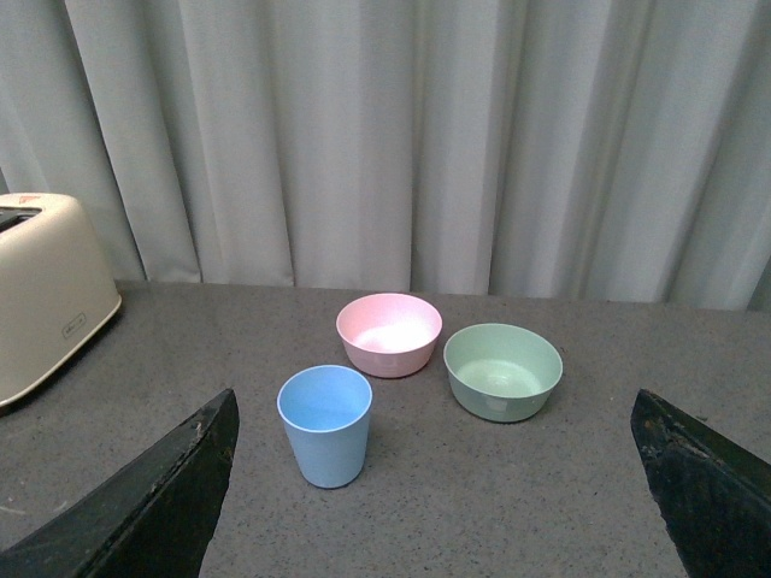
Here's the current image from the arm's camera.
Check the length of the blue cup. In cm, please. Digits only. 10
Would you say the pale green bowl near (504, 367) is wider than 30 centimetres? nope
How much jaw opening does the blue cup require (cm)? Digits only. 7
